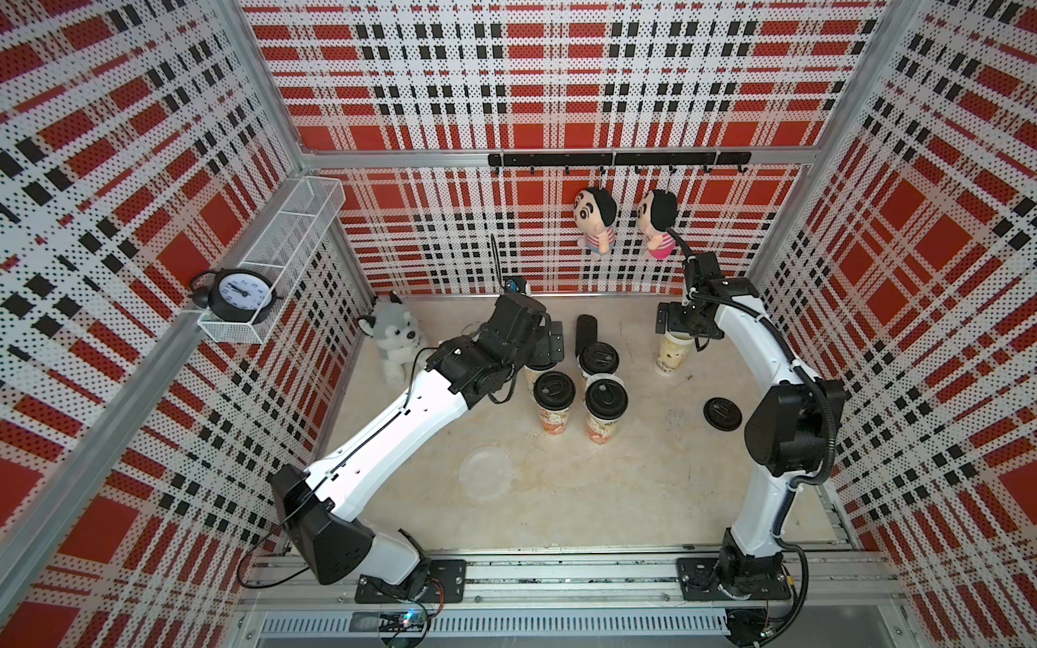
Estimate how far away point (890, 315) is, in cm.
75.5
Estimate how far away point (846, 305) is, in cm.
86.7
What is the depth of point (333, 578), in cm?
43.2
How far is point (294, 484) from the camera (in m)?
0.408
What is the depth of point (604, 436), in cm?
87.1
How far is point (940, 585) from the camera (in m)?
0.671
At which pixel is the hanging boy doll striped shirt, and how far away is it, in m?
(595, 211), 0.929 m
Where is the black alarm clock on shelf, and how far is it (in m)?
(244, 297), 0.652 m
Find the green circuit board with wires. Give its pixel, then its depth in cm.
(410, 620), 70.4 cm
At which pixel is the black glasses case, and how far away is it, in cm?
(587, 326), 113.7 cm
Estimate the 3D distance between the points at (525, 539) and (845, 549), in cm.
66.2
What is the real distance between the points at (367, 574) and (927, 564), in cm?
92.9
